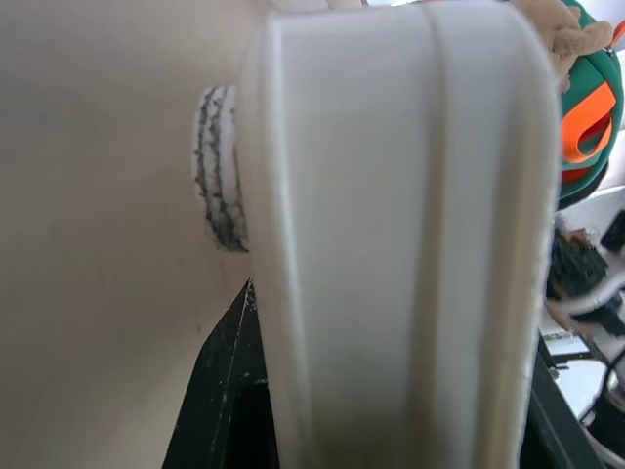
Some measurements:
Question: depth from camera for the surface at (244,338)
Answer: 0.068m

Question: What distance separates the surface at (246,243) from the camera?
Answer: 0.064m

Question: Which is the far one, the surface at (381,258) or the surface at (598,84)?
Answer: The surface at (598,84)

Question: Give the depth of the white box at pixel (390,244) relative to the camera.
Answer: 0.056m

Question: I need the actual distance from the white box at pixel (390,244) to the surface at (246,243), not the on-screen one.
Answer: 0.023m

